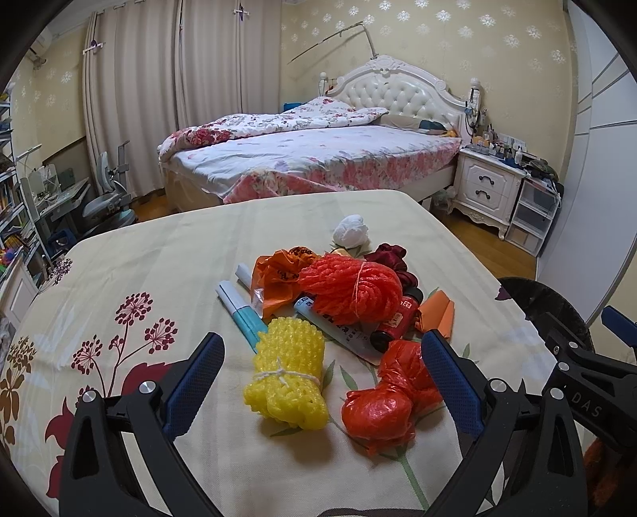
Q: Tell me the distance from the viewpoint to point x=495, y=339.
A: 18.5 centimetres.
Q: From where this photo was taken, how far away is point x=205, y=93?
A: Somewhere near 199.6 centimetres.
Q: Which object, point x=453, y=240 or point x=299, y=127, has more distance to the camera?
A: Point x=299, y=127 is further away.
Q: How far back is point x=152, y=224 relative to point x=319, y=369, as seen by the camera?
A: Around 22.9 centimetres, I think.
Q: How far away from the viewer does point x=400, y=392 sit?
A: It's roughly 13.0 centimetres from the lens.
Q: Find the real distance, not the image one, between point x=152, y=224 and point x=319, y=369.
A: Roughly 42.0 centimetres in a straight line.
